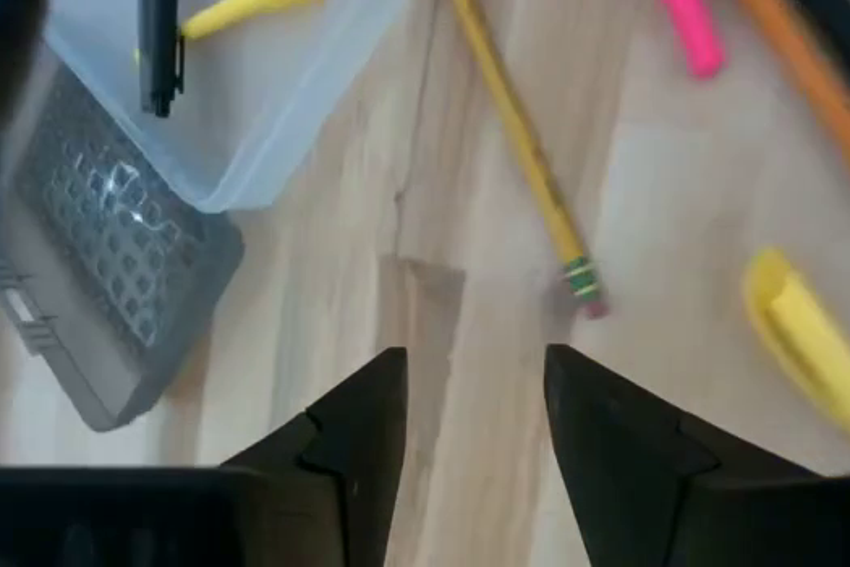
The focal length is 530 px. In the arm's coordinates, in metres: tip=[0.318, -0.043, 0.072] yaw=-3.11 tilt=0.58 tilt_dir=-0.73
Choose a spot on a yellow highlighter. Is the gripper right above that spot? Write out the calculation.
Yellow highlighter: at (803, 339)
Where the gripper would land: (563, 344)
Error right in the picture ≈ 0.070 m
Error up in the picture ≈ 0.004 m
Picture right, in the arm's axes = (cos(yaw), sin(yaw)) = (cos(-3.11), sin(-3.11)) = (-1.000, -0.032)
Picture up, in the arm's axes = (-sin(yaw), cos(yaw)) = (0.032, -1.000)
Move = error right * picture right + error up * picture up = 0.070 * (-1.000, -0.032) + 0.004 * (0.032, -1.000) = (-0.070, -0.006) m
Target = tip + move = (0.318, -0.043) + (-0.070, -0.006) = (0.248, -0.049) m
Distance to move = sqrt((-0.070)^2 + (-0.006)^2) = 0.070 m
Lined up (within 0.02 m)? 0.070 >= 0.02, so no
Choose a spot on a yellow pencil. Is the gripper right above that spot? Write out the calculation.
Yellow pencil: at (580, 272)
Where the gripper would land: (563, 344)
Error right in the picture ≈ 0.008 m
Error up in the picture ≈ 0.025 m
Picture right, in the arm's axes = (cos(yaw), sin(yaw)) = (cos(-3.11), sin(-3.11)) = (-1.000, -0.032)
Picture up, in the arm's axes = (-sin(yaw), cos(yaw)) = (0.032, -1.000)
Move = error right * picture right + error up * picture up = 0.008 * (-1.000, -0.032) + 0.025 * (0.032, -1.000) = (-0.007, -0.025) m
Target = tip + move = (0.318, -0.043) + (-0.007, -0.025) = (0.311, -0.068) m
Distance to move = sqrt((-0.007)^2 + (-0.025)^2) = 0.026 m
Lined up (within 0.02 m)? 0.026 >= 0.02, so no
